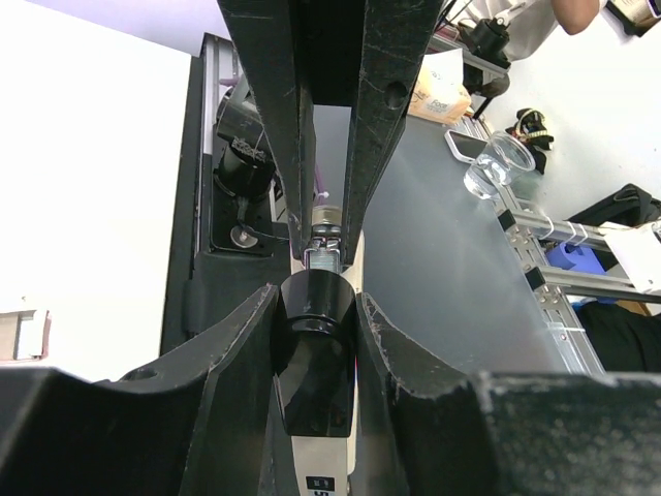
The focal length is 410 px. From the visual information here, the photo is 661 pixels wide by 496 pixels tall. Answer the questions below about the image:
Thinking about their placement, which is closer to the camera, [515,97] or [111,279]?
[111,279]

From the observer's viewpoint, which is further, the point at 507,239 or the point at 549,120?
the point at 549,120

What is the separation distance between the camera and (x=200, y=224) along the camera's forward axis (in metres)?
0.436

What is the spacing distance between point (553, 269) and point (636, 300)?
243 mm

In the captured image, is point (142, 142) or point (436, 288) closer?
point (142, 142)

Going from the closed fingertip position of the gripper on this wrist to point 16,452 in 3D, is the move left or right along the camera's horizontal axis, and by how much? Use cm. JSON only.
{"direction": "left", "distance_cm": 1.8}

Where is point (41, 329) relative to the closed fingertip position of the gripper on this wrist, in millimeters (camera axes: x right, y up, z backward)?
(-215, -41, -158)

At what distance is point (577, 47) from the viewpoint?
2276 mm

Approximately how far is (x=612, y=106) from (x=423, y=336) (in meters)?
2.315

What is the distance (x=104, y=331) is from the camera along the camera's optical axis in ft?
1.106

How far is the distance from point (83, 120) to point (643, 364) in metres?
0.944

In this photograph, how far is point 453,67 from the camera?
0.777 metres

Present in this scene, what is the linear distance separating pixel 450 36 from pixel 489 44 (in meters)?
0.121

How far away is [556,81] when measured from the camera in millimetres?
2387

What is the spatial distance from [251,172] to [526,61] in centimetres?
274.2

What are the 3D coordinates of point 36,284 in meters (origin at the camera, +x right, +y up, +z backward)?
(-0.242, -0.027, -0.334)

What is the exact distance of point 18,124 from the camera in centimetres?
40.7

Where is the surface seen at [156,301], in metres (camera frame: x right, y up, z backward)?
(-0.157, -0.044, -0.370)

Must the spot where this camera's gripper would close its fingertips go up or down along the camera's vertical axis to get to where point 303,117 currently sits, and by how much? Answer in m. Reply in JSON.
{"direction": "up", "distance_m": 0.066}

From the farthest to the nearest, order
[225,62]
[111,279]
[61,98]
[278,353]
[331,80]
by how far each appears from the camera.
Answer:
[225,62] > [61,98] > [111,279] > [331,80] > [278,353]

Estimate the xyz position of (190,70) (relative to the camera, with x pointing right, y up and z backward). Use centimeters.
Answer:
(-19.7, 26.0, -57.6)

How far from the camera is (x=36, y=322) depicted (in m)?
0.309

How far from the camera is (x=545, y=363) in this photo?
55.7 cm

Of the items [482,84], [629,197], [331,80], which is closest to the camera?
[331,80]

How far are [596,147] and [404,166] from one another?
6.773ft

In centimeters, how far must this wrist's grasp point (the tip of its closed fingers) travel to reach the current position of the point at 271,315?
2.8

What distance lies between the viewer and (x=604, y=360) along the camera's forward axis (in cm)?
68.0
